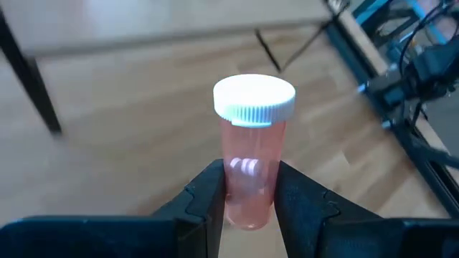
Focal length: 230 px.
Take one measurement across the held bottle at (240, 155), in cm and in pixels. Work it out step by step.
True span ≈ 6.1 cm
Opposite edges: (227, 217), (258, 75)
Apparent span = √((258 - 227)² + (217 - 75)²) = 145 px
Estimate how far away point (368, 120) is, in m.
0.547
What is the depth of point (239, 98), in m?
0.074
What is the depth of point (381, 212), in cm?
44.5
